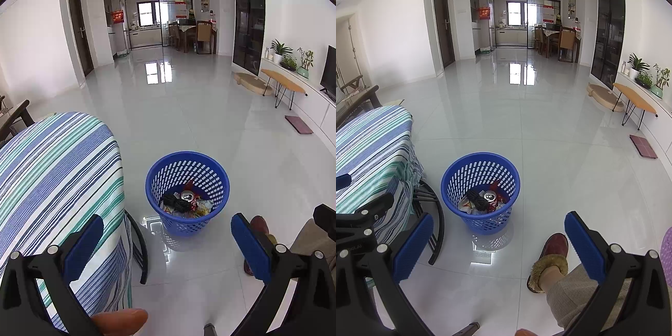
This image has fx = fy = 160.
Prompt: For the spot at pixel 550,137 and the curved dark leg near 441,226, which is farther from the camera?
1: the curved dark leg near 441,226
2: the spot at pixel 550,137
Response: 2

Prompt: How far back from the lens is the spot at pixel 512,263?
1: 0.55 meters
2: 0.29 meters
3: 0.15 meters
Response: 1

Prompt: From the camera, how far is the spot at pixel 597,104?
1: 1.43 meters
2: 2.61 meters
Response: 1

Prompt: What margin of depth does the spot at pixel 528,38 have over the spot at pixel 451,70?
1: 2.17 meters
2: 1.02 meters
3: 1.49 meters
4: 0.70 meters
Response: 3

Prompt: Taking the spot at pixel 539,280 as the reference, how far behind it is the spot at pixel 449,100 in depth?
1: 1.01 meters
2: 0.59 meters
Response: 1

